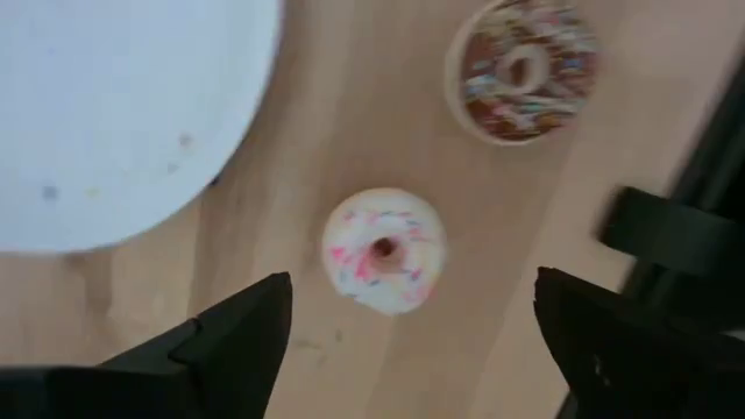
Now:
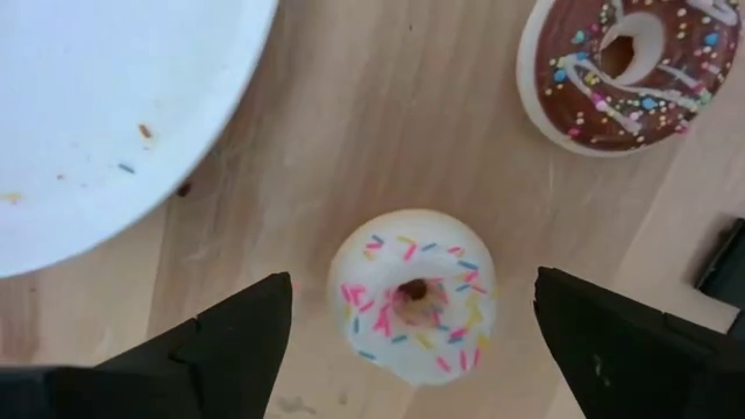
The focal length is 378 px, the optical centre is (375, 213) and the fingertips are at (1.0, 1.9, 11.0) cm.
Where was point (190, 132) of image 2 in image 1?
[216, 140]
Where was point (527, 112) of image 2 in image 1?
[454, 115]
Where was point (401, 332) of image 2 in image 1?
[375, 277]
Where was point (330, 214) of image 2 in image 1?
[319, 196]
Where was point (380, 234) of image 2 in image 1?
[354, 208]
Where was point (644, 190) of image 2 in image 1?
[554, 168]
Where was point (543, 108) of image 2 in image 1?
[465, 112]
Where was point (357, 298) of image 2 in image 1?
[341, 256]
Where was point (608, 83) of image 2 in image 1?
[508, 94]
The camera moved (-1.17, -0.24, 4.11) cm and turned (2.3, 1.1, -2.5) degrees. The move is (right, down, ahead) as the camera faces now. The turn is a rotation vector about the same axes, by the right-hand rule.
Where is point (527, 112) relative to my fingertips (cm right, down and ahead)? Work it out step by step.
Match in image 1: (454, 115)
Lens distortion: small
Corrected for the turn = (454, 115) rotated by (-2.3, -1.1, 2.5) degrees = (450, 135)
Shift in x = 450 - 527 = -77 px
Pixels from centre = 450 - 375 = 75 px
Depth = (focal length * move right - pixels from centre * move ahead) / shift = (378 * (-1.17) - 75 * 4.11) / (-77) = (-442.26 - 308.25) / (-77) = -750.51 / (-77) = 9.7 cm
Right of the camera = (x - centre x) * depth / focal length = (527 - 375) * 9.7 / 378 = 3.9 cm
Down from the camera = (y - centre y) * depth / focal length = (112 - 213) * 9.7 / 378 = -2.6 cm
Offset = (right, down, depth) - fingertips = (3.9, -2.6, 9.7) - (1.0, 1.9, 11.0) = (2.9, -4.5, -1.3) cm
Between the fingers? no
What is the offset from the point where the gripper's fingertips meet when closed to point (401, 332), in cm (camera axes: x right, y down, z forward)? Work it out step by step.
Match in image 1: (375, 277)
Lens distortion: small
Corrected for the turn = (375, 277) rotated by (-2.3, -1.1, 2.5) degrees = (365, 293)
Shift in y = 293 - 332 = -39 px
Pixels from centre = 293 - 213 = 80 px
Depth = (focal length * move down - pixels from centre * move ahead) / shift = (378 * (-0.24) - 80 * 4.11) / (-39) = (-90.72 - 328.8) / (-39) = -419.52 / (-39) = 10.8 cm
Right of the camera = (x - centre x) * depth / focal length = (401 - 375) * 10.8 / 378 = 0.7 cm
Down from the camera = (y - centre y) * depth / focal length = (332 - 213) * 10.8 / 378 = 3.4 cm
Offset = (right, down, depth) - fingertips = (0.7, 3.4, 10.8) - (1.0, 1.9, 11.0) = (-0.3, 1.5, -0.2) cm
Between the fingers? maybe
